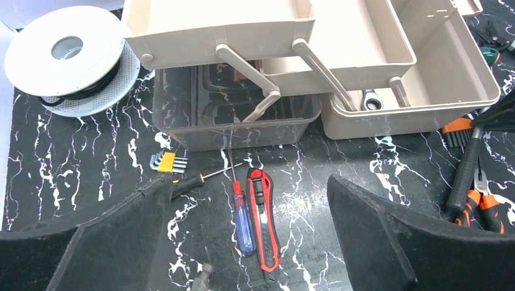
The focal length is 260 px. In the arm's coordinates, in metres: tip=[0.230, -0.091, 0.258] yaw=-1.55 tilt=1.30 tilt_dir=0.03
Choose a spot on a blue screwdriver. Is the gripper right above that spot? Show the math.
Blue screwdriver: pixel (242, 216)
Where the gripper would land: (255, 229)
Gap right in the image ≈ -0.018 m
Gap up in the image ≈ 0.017 m
Image right, in the arm's axes = (cos(yaw), sin(yaw)) = (cos(-1.55), sin(-1.55)) = (0.021, -1.000)
Image up, in the arm's axes = (-sin(yaw), cos(yaw)) = (1.000, 0.021)
Move = gap right × image right + gap up × image up = -0.018 × (0.021, -1.000) + 0.017 × (1.000, 0.021) = (0.017, 0.018) m
Target = tip + move = (0.230, -0.091) + (0.017, 0.018) = (0.247, -0.073) m
Length of the move = √(0.017² + 0.018²) = 0.025 m
Lined up (within 0.02 m)? 0.025 ≥ 0.02, so no
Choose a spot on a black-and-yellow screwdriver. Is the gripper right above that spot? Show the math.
Black-and-yellow screwdriver: pixel (183, 185)
Where the gripper would land: (255, 229)
Gap right in the image ≈ -0.106 m
Gap up in the image ≈ 0.063 m
Image right, in the arm's axes = (cos(yaw), sin(yaw)) = (cos(-1.55), sin(-1.55)) = (0.021, -1.000)
Image up, in the arm's axes = (-sin(yaw), cos(yaw)) = (1.000, 0.021)
Move = gap right × image right + gap up × image up = -0.106 × (0.021, -1.000) + 0.063 × (1.000, 0.021) = (0.061, 0.107) m
Target = tip + move = (0.230, -0.091) + (0.061, 0.107) = (0.291, 0.016) m
Length of the move = √(0.061² + 0.107²) = 0.123 m
Lined up (within 0.02 m)? 0.123 ≥ 0.02, so no
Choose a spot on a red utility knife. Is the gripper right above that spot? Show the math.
Red utility knife: pixel (260, 184)
Where the gripper would land: (255, 229)
Gap right in the image ≈ 0.008 m
Gap up in the image ≈ 0.064 m
Image right, in the arm's axes = (cos(yaw), sin(yaw)) = (cos(-1.55), sin(-1.55)) = (0.021, -1.000)
Image up, in the arm's axes = (-sin(yaw), cos(yaw)) = (1.000, 0.021)
Move = gap right × image right + gap up × image up = 0.008 × (0.021, -1.000) + 0.064 × (1.000, 0.021) = (0.064, -0.007) m
Target = tip + move = (0.230, -0.091) + (0.064, -0.007) = (0.294, -0.098) m
Length of the move = √(0.064² + (-0.007)²) = 0.064 m
Lined up (within 0.02 m)? 0.064 ≥ 0.02, so no
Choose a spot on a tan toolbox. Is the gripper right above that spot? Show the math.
Tan toolbox: pixel (451, 87)
Where the gripper would land: (255, 229)
Gap right in the image ≈ 0.297 m
Gap up in the image ≈ 0.198 m
Image right, in the arm's axes = (cos(yaw), sin(yaw)) = (cos(-1.55), sin(-1.55)) = (0.021, -1.000)
Image up, in the arm's axes = (-sin(yaw), cos(yaw)) = (1.000, 0.021)
Move = gap right × image right + gap up × image up = 0.297 × (0.021, -1.000) + 0.198 × (1.000, 0.021) = (0.204, -0.293) m
Target = tip + move = (0.230, -0.091) + (0.204, -0.293) = (0.434, -0.384) m
Length of the move = √(0.204² + (-0.293)²) = 0.357 m
Lined up (within 0.02 m)? 0.357 ≥ 0.02, so no
